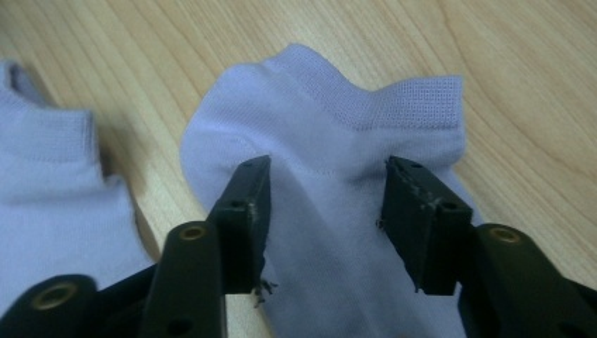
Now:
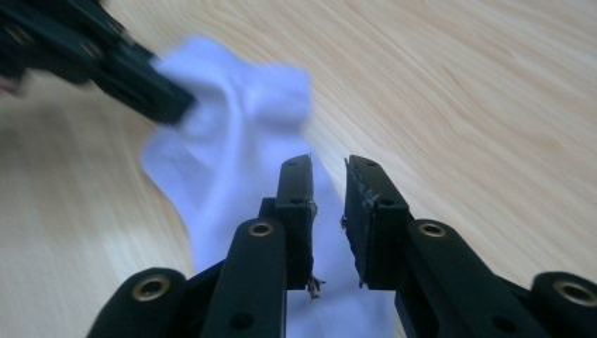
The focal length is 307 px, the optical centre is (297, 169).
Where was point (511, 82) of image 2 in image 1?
[555, 30]
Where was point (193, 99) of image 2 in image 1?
moved
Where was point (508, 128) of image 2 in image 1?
[521, 136]
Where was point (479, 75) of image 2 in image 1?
[496, 13]
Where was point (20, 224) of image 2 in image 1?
out of view
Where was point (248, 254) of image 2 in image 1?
on the gripper
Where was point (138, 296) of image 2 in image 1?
on the gripper
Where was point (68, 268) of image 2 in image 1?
out of view
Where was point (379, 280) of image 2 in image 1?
on the gripper
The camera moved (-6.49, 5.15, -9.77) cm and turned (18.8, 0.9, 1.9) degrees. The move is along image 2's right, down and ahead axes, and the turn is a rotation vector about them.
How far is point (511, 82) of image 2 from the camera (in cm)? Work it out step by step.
In image 1: (555, 30)
Lens distortion: small
With the camera's turn undone = (555, 30) rotated by (-18.8, -0.9, -1.9) degrees = (522, 133)
Disparity in y = 133 - 82 = 51 px
Pixels from centre = 133 - 169 = -36 px
Depth = (focal length * move down - pixels from centre * move ahead) / disparity = (307 * 5.15 - (-36) * (-9.77)) / 51 = (1581.05 - 351.72) / 51 = 1229.33 / 51 = 24.1 cm
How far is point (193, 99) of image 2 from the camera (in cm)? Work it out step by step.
In image 1: it moved, so can't triangulate
Estimated depth ~ 14.9 cm
